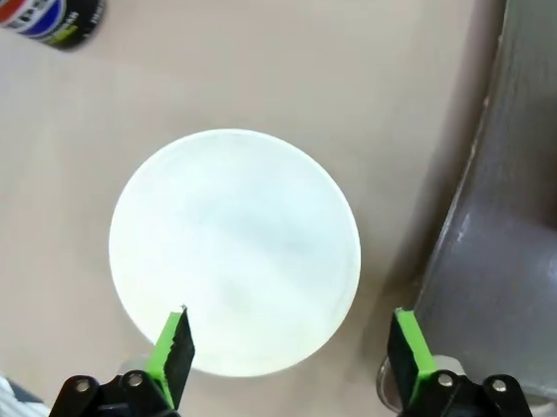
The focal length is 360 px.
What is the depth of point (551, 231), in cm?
18.7
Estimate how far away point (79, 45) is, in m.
0.191
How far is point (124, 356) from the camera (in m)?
0.217
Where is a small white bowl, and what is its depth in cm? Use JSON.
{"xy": [234, 252], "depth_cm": 15.6}
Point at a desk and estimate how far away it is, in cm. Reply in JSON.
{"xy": [261, 60], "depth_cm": 18.8}
